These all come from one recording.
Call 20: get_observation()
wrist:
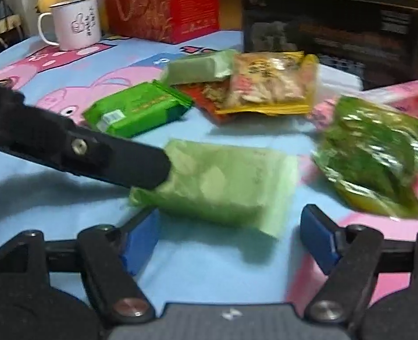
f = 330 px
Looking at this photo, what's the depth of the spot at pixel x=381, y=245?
The range from the camera to the spot at pixel x=381, y=245 is 3.3 inches.
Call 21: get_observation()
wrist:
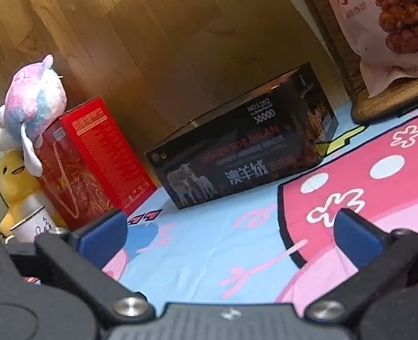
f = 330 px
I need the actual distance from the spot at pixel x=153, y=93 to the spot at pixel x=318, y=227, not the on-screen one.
The distance of the spot at pixel x=153, y=93 from the spot at pixel x=318, y=227 is about 16.2 inches.
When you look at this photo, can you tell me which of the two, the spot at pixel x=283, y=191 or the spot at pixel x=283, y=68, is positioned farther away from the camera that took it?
Between the spot at pixel x=283, y=191 and the spot at pixel x=283, y=68, the one lying at greater depth is the spot at pixel x=283, y=68.
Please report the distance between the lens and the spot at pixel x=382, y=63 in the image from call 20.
The photo places the spot at pixel x=382, y=63 in the image from call 20 at a depth of 9.9 inches.
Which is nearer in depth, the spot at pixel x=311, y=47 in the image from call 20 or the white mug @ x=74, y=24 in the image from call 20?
Looking at the spot at pixel x=311, y=47 in the image from call 20 and the white mug @ x=74, y=24 in the image from call 20, the camera sits closer to the spot at pixel x=311, y=47 in the image from call 20.
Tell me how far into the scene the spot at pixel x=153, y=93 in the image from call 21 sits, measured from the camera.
Relative to the camera, the spot at pixel x=153, y=93 in the image from call 21 sits at a depth of 21.7 inches.
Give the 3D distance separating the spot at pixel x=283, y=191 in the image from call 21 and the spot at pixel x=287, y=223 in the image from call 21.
The vector from the spot at pixel x=283, y=191 in the image from call 21 to the spot at pixel x=287, y=223 in the image from call 21 has a length of 2.4 inches.
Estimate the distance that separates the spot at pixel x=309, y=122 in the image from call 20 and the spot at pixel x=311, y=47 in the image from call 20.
The distance separating the spot at pixel x=309, y=122 in the image from call 20 and the spot at pixel x=311, y=47 in the image from call 20 is roughly 4.1 inches.
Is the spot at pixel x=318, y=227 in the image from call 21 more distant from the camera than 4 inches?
Yes
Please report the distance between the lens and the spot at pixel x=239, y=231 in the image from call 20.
The spot at pixel x=239, y=231 in the image from call 20 sits 6.5 inches from the camera.
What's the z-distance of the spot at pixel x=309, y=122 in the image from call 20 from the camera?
Measured from the camera, the spot at pixel x=309, y=122 in the image from call 20 is 9.5 inches away.
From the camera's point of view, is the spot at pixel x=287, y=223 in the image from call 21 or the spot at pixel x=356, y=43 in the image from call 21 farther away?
Checking the spot at pixel x=356, y=43 in the image from call 21 against the spot at pixel x=287, y=223 in the image from call 21, the farther from the camera turns out to be the spot at pixel x=356, y=43 in the image from call 21.
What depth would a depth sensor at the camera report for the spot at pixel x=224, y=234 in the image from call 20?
Seen from the camera, the spot at pixel x=224, y=234 in the image from call 20 lies at a depth of 6.5 inches.
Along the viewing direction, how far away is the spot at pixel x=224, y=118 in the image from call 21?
From the lens, the spot at pixel x=224, y=118 in the image from call 21 is about 12.8 inches away.
